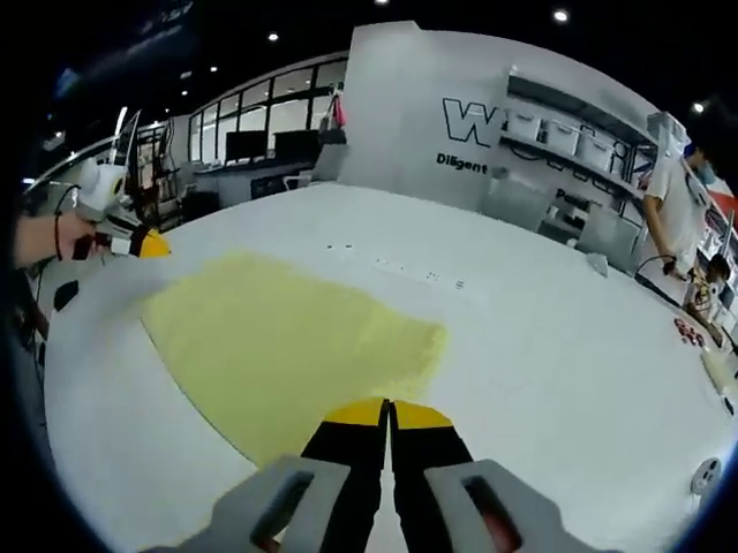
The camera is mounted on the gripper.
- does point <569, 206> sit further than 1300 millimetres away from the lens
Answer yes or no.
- Yes.
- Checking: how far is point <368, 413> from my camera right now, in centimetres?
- It's 9.4 centimetres away.
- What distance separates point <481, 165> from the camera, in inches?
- 81.3 inches or so.
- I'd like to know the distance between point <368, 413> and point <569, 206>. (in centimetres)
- Best guess: 259.0 centimetres.
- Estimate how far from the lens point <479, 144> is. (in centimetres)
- It's about 197.3 centimetres away.
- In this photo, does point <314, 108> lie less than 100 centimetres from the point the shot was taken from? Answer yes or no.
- No.
